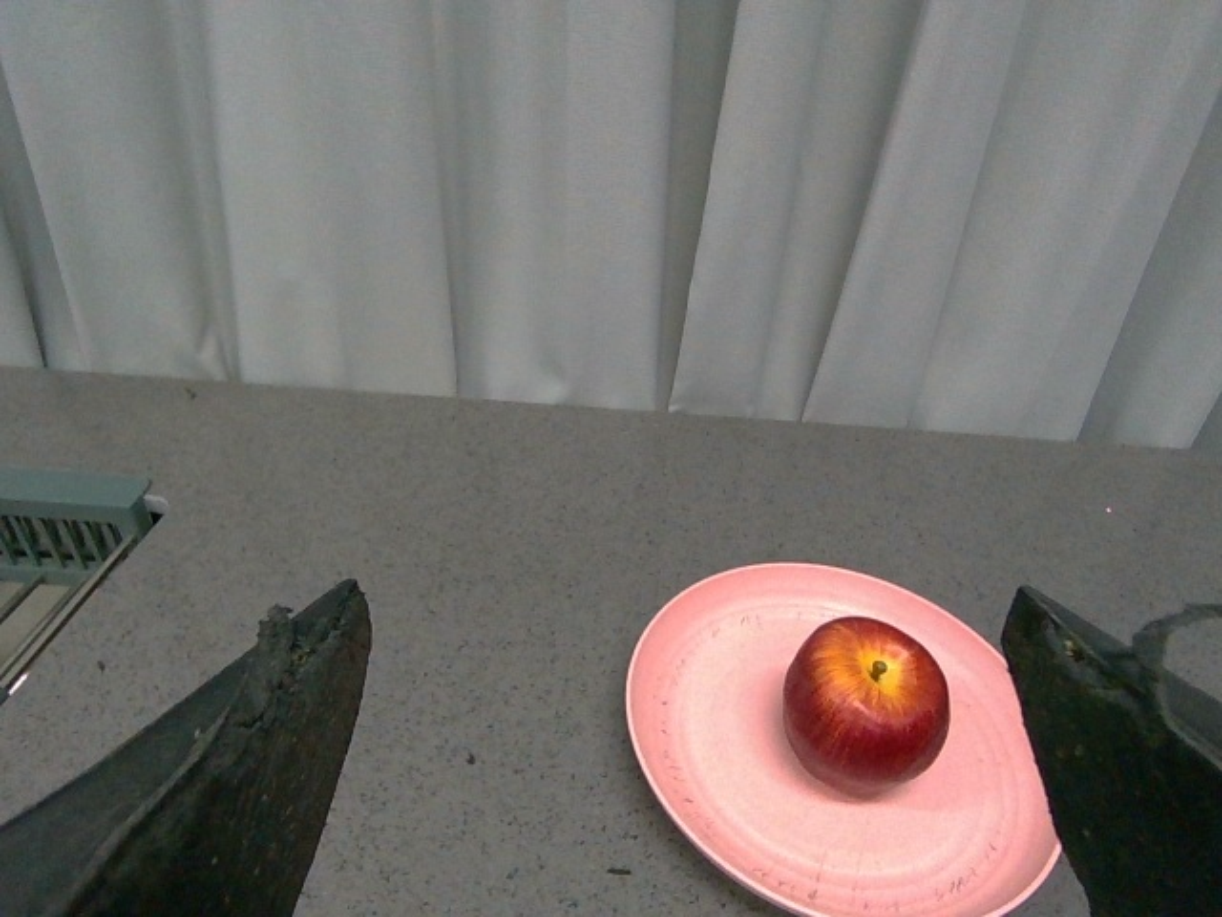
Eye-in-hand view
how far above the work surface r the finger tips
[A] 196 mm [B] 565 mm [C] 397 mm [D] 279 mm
D
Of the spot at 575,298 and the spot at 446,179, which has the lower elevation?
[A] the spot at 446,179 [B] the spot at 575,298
B
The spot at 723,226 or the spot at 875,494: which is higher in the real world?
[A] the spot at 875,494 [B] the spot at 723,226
B
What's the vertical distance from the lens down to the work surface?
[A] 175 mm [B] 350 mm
B
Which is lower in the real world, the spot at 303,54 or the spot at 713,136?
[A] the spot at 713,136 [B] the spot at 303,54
A
